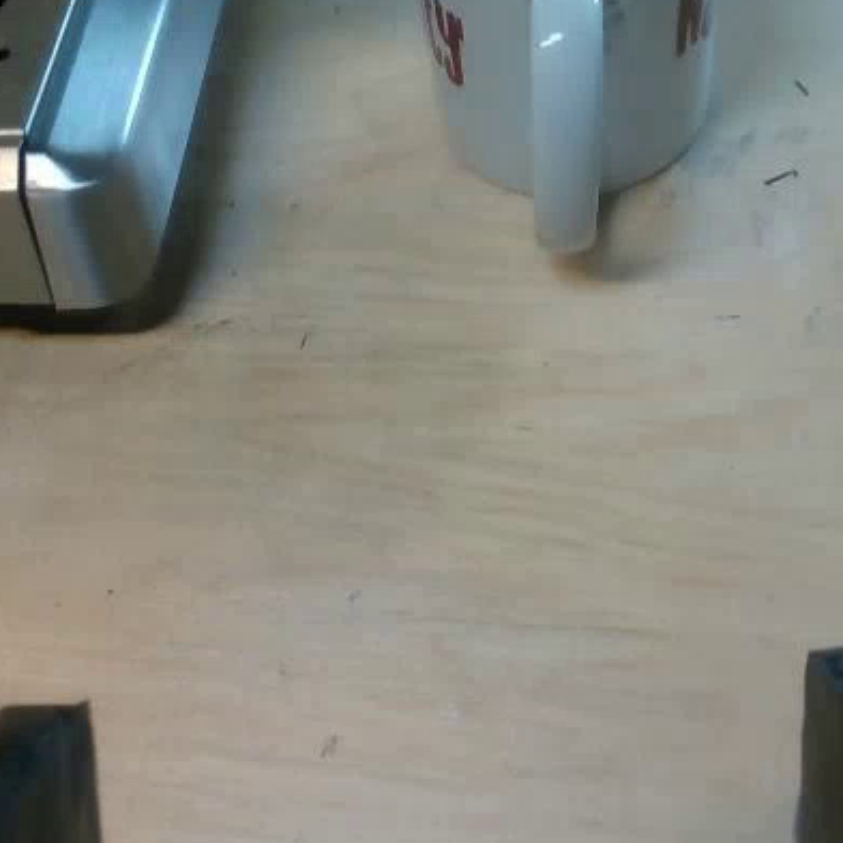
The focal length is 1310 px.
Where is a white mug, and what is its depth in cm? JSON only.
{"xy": [571, 43], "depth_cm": 29.5}
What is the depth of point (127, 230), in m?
0.343
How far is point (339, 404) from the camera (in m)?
0.345
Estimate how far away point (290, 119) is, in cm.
40.6
